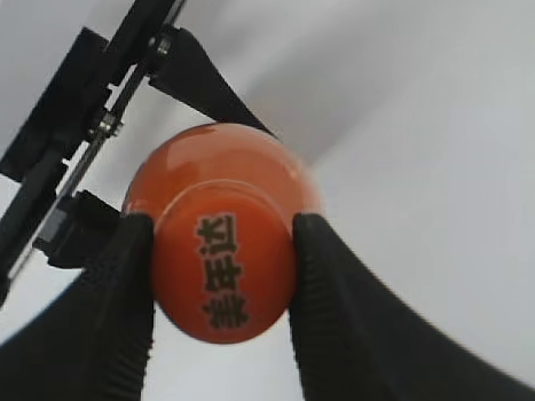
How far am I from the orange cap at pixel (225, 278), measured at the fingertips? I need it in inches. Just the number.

0.7

